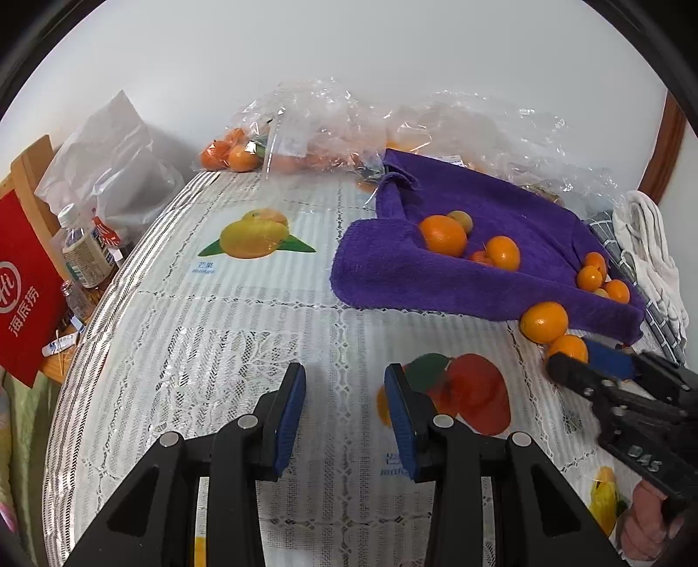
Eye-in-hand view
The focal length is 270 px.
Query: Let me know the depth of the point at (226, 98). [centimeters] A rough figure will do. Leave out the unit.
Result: 30
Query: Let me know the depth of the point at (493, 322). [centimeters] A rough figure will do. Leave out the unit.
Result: 17
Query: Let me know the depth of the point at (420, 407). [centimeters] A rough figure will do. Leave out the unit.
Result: 9
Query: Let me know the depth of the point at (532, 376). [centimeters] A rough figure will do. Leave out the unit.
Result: 14
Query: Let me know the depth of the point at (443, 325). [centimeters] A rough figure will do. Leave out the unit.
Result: 16
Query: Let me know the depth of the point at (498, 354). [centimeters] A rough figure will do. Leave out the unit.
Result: 15
